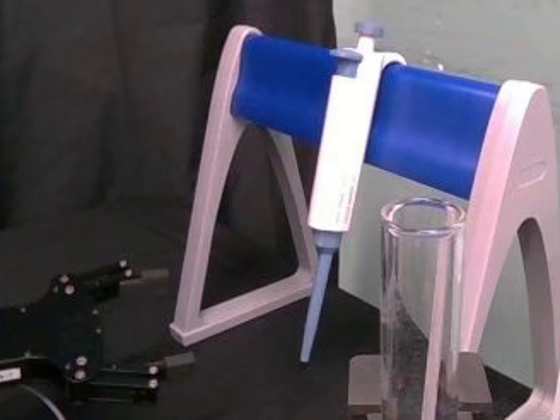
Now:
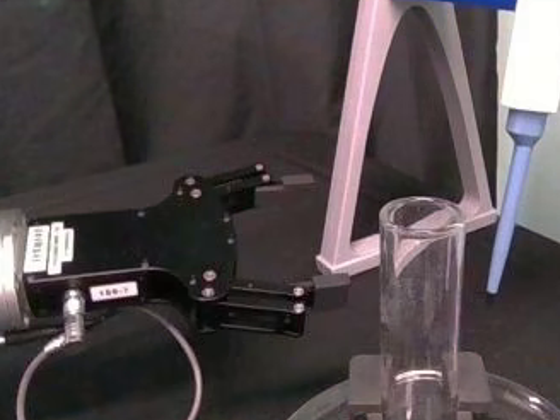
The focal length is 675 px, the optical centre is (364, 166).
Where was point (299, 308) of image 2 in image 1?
[153, 383]
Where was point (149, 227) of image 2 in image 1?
[30, 321]
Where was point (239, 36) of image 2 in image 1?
[104, 113]
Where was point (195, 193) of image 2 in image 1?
[69, 290]
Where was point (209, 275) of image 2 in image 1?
[80, 361]
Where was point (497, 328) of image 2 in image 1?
[317, 382]
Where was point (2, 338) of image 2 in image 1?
out of view
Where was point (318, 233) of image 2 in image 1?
[172, 303]
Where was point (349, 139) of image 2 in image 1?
[199, 227]
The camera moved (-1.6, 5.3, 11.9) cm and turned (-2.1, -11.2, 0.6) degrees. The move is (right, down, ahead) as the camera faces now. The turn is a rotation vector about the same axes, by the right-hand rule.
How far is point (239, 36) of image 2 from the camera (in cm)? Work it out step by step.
Same point in image 1: (104, 113)
Lens distortion: small
Without the rotation = (104, 113) rotated by (2.1, 11.2, -0.6) degrees = (245, 93)
Parallax in y = 93 − 36 = 57 px
Pixels from centre = 93 − 166 = -73 px
Depth = (focal length × move down − pixels from centre × move ahead) ÷ parallax = (675 × 5.3 − (-73) × 11.9) ÷ 57 = (3577.5 − (-868.7)) ÷ 57 = 4446.2 ÷ 57 = 78.0 cm
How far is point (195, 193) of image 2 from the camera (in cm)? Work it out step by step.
Same point in image 1: (69, 290)
Lens distortion: small
Without the rotation = (69, 290) rotated by (2.1, 11.2, -0.6) degrees = (218, 260)
Parallax in y = 260 − 193 = 67 px
Pixels from centre = 260 − 166 = 94 px
Depth = (focal length × move down − pixels from centre × move ahead) ÷ parallax = (675 × 5.3 − 94 × 11.9) ÷ 67 = (3577.5 − 1118.6) ÷ 67 = 2458.9 ÷ 67 = 36.7 cm
